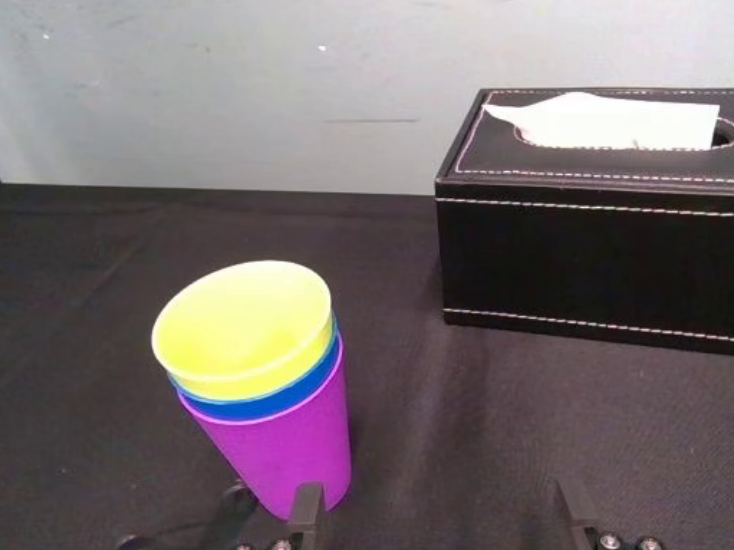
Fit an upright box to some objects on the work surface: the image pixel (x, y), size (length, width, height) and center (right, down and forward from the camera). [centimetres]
- purple cup: [308, 441]; [5.8, 1.8, 7.8]; [-2.7, 7.7, 22.4] cm

